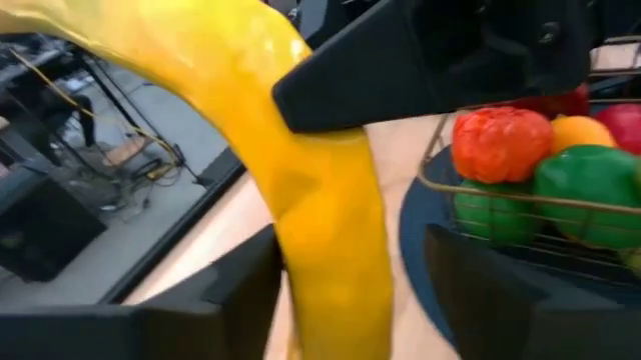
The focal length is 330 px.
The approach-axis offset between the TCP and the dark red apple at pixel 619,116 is 198 millimetres.
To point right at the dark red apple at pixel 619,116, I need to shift 257 millimetres to the right and 13 millimetres up.
